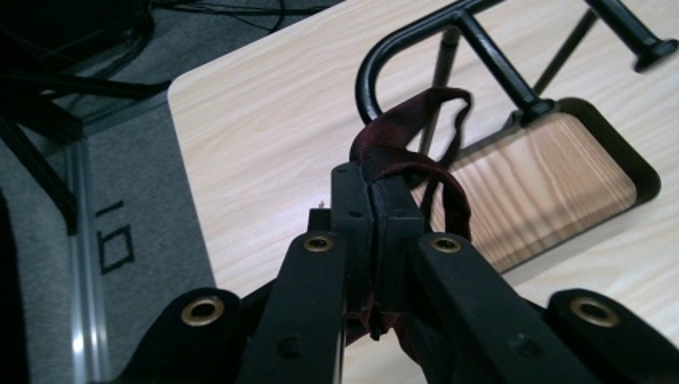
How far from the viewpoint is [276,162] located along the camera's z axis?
1.110 feet

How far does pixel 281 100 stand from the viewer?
14.29 inches

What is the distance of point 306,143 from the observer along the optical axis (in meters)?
0.34

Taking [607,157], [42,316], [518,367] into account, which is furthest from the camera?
[42,316]

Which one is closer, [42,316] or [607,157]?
[607,157]

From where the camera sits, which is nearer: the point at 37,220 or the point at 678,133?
the point at 678,133

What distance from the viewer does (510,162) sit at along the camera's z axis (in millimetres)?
292

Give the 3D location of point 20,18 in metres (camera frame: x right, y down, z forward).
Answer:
(-1.024, -0.558, 1.111)

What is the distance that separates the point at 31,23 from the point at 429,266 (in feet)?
5.21

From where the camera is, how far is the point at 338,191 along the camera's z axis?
0.10 meters

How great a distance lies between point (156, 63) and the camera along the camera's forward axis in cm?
127.1

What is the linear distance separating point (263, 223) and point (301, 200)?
4.1 centimetres

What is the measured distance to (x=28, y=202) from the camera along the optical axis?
1.16 metres

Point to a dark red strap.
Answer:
[417,152]

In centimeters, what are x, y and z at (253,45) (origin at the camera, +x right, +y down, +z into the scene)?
(-9.8, -16.7, 39.5)

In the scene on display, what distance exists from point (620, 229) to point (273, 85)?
0.34 meters

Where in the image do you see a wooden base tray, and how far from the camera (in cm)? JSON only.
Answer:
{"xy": [530, 188], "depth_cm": 28.2}

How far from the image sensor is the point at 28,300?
103.3 centimetres

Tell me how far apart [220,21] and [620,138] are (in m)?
1.36
